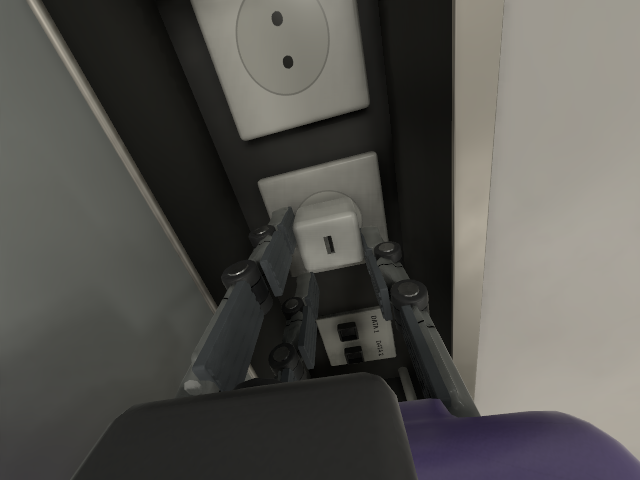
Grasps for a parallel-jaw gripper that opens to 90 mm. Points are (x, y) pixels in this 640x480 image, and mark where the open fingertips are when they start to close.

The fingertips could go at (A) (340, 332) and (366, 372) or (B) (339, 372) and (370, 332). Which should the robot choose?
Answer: B

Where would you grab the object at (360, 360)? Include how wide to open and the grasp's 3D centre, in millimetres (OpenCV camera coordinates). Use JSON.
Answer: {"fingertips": [[334, 356], [373, 350]], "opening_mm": 40, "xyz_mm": [35, 116, 243]}

